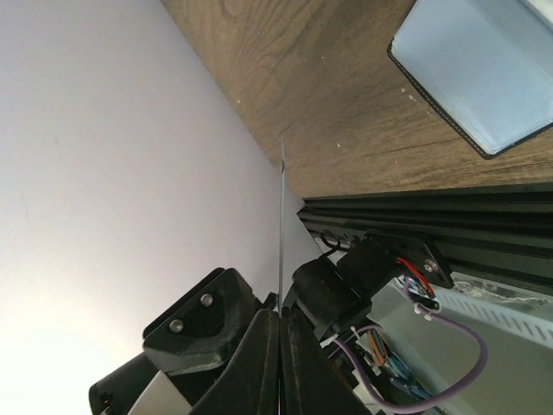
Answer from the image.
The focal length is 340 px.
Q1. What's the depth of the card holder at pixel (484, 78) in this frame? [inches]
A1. It's about 7.3 inches away.

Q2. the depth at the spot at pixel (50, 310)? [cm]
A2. The spot at pixel (50, 310) sits about 60.5 centimetres away.

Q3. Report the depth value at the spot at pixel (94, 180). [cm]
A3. Approximately 62.4 centimetres.

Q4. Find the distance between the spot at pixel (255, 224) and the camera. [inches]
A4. Its depth is about 27.7 inches.

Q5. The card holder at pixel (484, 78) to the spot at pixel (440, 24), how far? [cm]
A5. It comes to 3.9 centimetres.

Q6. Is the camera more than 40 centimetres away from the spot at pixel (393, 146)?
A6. nope

